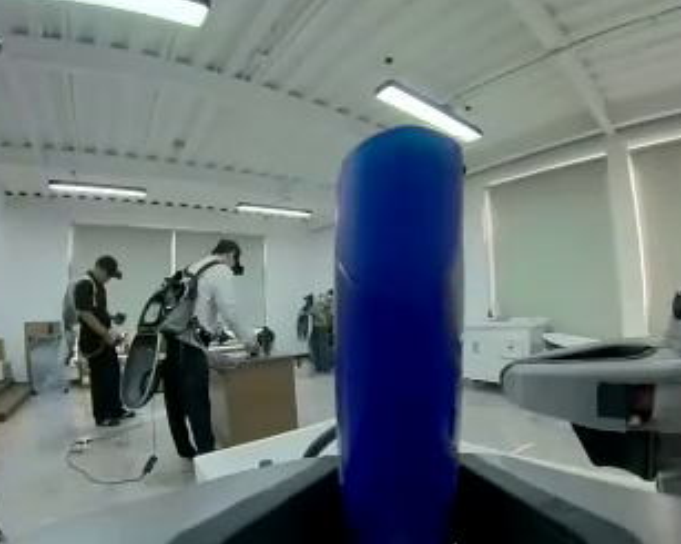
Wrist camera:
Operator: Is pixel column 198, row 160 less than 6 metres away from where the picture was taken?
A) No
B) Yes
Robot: B
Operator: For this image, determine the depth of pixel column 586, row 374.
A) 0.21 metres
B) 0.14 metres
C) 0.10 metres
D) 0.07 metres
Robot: B
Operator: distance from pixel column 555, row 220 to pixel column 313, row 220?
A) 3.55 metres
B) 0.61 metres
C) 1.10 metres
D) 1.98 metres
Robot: A
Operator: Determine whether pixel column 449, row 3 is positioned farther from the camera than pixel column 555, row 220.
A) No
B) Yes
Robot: A
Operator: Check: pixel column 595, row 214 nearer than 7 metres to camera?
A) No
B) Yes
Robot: B
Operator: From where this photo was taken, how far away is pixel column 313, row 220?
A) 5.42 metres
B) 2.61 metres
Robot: A
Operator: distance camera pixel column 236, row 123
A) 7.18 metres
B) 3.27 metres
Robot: B
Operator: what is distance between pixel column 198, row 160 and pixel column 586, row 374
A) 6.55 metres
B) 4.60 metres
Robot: B
